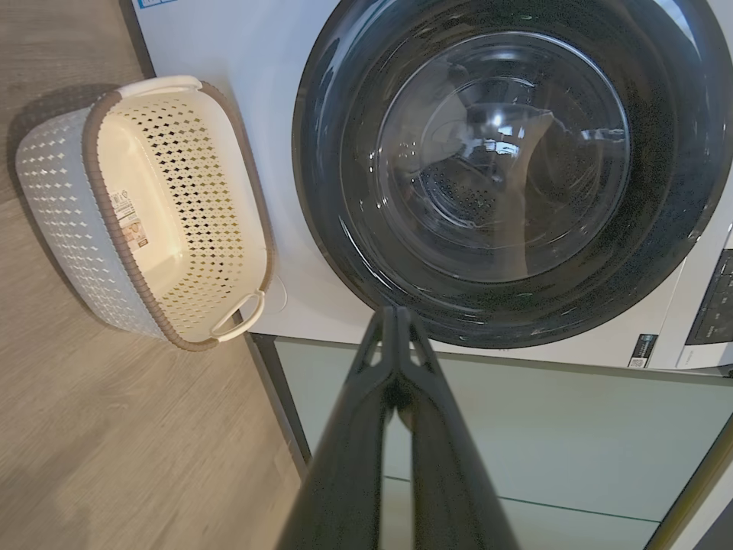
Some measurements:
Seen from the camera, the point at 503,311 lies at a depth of 0.502 metres.
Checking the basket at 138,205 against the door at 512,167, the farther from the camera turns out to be the basket.
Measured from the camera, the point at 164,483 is 0.601 metres away.
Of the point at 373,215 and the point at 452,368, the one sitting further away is the point at 452,368.
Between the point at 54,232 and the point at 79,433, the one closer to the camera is the point at 54,232.
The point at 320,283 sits 0.598 metres from the camera.
